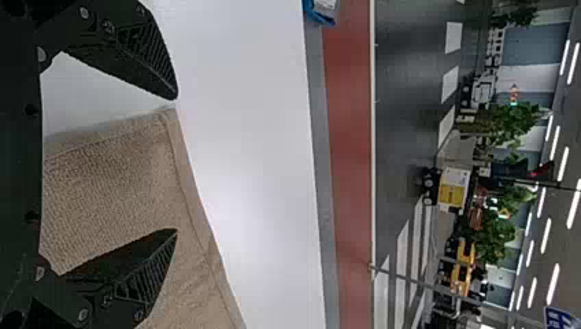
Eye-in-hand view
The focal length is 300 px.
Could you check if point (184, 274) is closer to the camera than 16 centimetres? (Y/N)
N
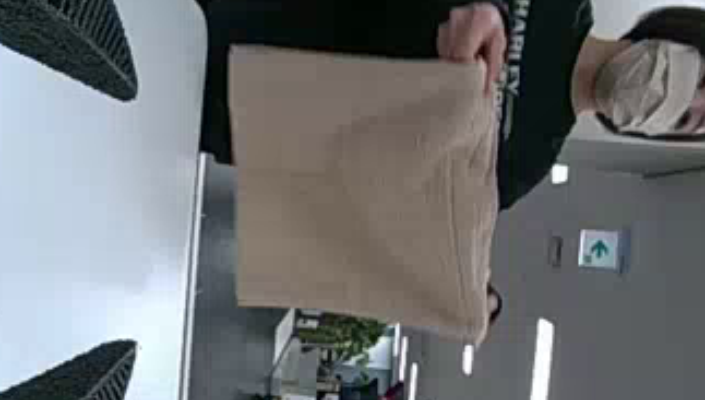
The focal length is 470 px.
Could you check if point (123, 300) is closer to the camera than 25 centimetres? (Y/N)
N
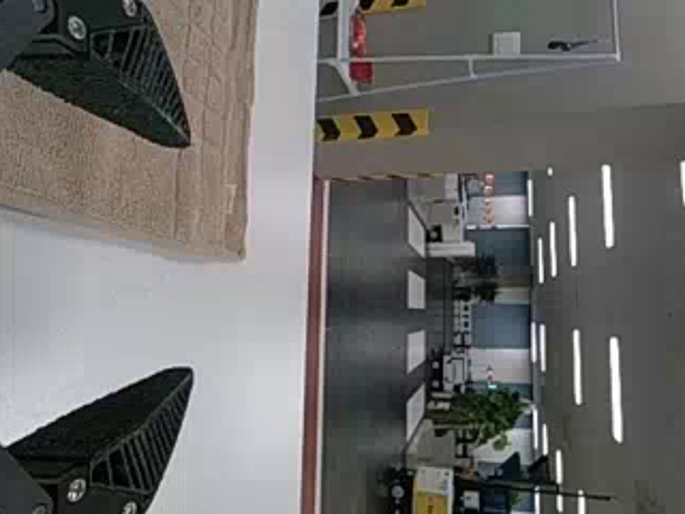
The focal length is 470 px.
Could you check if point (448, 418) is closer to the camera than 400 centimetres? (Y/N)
N
